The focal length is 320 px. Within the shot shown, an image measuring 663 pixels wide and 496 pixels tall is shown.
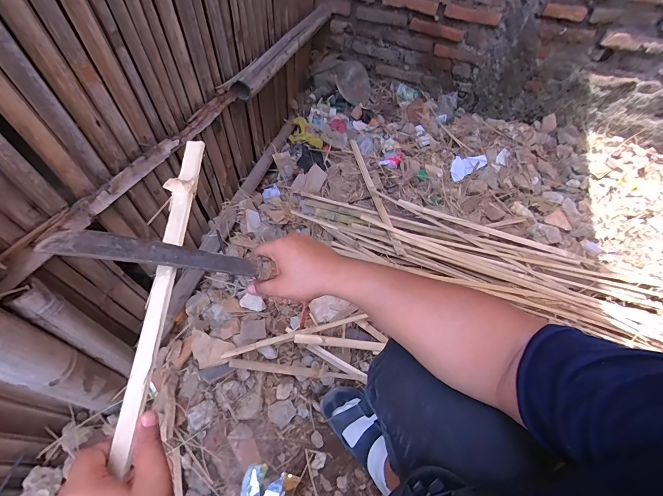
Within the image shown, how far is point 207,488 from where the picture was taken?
607mm

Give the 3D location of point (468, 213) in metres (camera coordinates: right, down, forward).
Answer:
(0.460, -0.116, 1.068)

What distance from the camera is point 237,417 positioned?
27.13 inches

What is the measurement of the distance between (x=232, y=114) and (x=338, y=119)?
1.658 feet

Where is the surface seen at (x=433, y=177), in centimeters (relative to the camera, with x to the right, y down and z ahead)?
(35.7, -24.6, 111.2)

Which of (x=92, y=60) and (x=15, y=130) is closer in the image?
(x=15, y=130)

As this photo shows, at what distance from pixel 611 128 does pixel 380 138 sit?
99.8 cm

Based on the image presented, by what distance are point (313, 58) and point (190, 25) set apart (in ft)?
2.711

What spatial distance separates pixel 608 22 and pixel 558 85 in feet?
0.743

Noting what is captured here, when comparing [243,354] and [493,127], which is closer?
[243,354]

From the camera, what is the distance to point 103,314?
0.617 meters

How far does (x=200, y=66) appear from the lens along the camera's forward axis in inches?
28.41

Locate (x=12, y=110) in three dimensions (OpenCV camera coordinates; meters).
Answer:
(-0.418, -0.181, 0.418)

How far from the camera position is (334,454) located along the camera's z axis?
2.242 ft

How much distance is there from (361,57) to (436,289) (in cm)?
134.6

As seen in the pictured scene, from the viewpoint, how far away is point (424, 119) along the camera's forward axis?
1.315 meters

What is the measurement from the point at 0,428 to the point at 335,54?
62.03 inches

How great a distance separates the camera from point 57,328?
1.638ft

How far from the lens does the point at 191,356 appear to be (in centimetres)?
71.5

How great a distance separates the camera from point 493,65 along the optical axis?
126.9 centimetres

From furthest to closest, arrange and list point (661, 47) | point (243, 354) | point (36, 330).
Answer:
point (661, 47)
point (243, 354)
point (36, 330)

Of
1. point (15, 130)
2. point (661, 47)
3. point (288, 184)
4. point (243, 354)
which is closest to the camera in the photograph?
point (15, 130)
